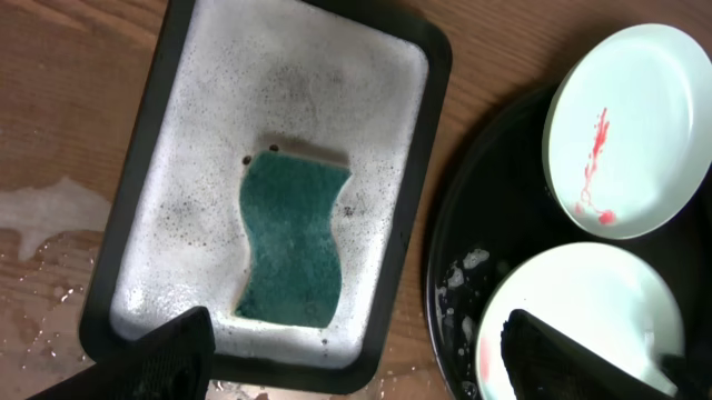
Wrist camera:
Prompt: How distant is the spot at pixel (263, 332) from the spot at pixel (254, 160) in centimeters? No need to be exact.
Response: It comes to 12 centimetres.

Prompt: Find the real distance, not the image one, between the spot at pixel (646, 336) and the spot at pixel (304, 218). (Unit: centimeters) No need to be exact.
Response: I'd say 36 centimetres.

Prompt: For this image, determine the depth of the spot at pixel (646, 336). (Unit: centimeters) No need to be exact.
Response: It's about 35 centimetres away.

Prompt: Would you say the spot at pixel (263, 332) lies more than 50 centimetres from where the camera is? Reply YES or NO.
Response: NO

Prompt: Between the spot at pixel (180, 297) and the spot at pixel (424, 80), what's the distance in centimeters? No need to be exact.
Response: Approximately 24 centimetres.

